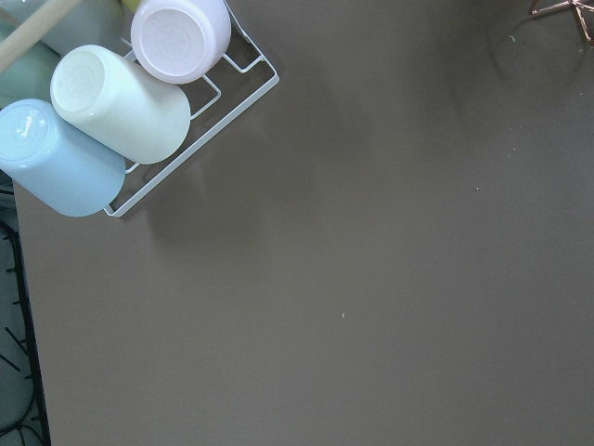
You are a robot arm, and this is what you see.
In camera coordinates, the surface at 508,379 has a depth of 15.1 inches.
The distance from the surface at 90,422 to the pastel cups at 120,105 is 13.4 inches.
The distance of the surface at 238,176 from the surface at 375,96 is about 6.2 inches.
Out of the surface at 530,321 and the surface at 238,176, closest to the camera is the surface at 530,321.
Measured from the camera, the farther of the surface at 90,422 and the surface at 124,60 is the surface at 90,422.
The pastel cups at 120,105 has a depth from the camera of 11.9 inches.
